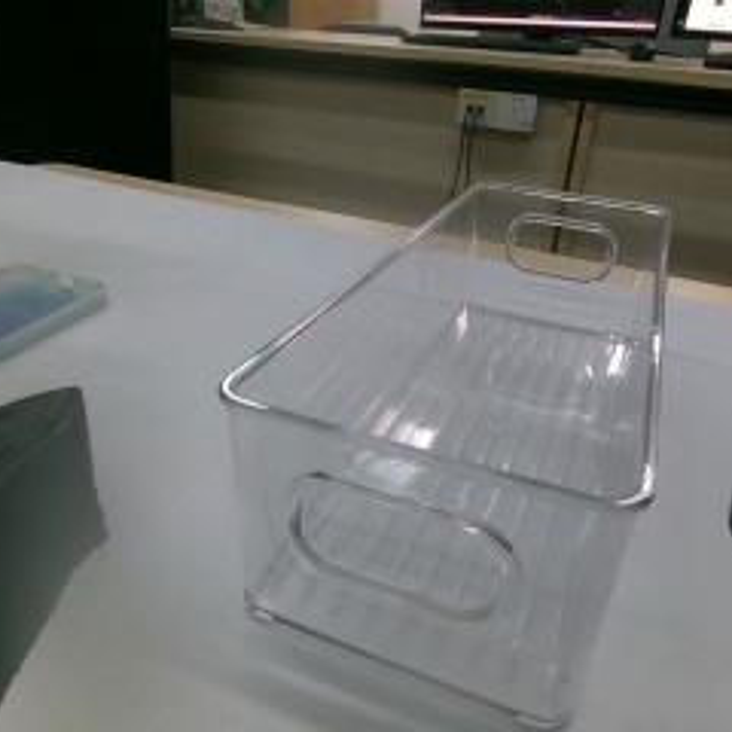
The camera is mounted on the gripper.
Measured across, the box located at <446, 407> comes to 9.9 cm.
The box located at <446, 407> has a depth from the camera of 29.1 cm.
